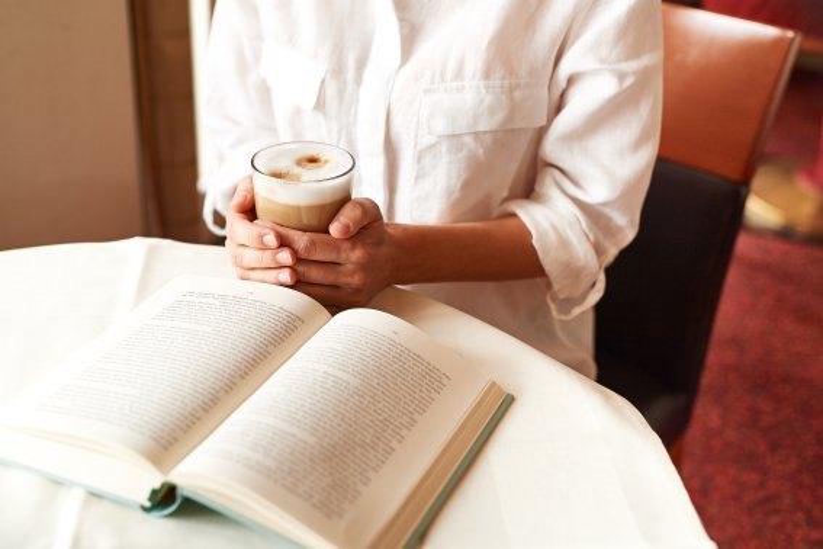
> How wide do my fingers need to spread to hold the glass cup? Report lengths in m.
roughly 0.082 m
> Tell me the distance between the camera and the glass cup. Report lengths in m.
That's 1.036 m.
